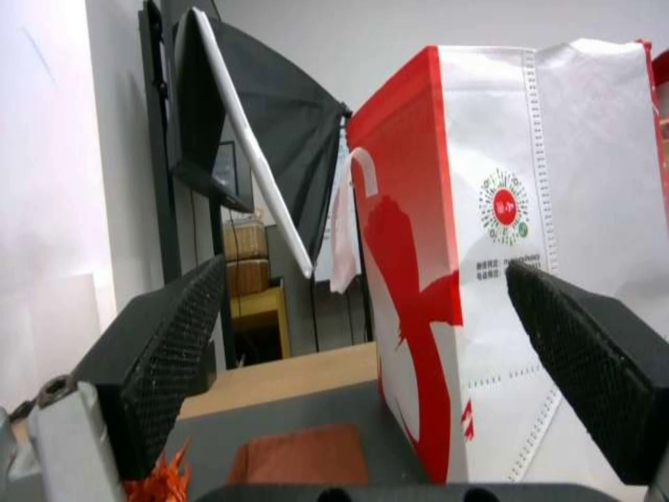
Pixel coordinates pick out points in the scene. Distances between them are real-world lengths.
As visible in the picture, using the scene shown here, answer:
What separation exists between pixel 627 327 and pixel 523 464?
11.21 inches

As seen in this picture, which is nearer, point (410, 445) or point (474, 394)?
point (474, 394)

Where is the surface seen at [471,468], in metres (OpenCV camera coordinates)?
(0.125, 0.148, 0.308)

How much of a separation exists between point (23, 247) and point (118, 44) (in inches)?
20.42

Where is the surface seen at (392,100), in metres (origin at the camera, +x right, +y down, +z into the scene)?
(0.055, -0.108, 0.323)

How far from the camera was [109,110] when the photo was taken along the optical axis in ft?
3.210

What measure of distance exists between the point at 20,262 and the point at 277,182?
2.468 feet

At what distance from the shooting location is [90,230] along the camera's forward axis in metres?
0.948

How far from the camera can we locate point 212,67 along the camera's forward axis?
3.421 ft

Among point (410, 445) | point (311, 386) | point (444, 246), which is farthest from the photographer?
point (311, 386)

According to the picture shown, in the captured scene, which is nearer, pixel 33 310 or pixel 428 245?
pixel 428 245

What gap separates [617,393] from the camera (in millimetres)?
79

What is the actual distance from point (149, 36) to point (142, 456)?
3.797 feet

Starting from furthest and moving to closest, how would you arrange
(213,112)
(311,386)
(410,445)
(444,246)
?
(213,112), (311,386), (410,445), (444,246)

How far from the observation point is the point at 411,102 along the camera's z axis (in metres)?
0.299

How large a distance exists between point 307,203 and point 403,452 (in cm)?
93.6

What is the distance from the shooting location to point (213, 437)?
1.995 ft

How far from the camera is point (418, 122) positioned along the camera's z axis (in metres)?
0.296

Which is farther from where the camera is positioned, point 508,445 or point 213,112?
point 213,112

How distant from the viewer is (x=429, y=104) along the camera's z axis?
0.279 meters

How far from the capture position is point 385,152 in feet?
1.141

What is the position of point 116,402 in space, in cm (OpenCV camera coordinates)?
(-4.5, 2.3, 7.0)

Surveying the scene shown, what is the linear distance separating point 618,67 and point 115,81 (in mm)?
1188
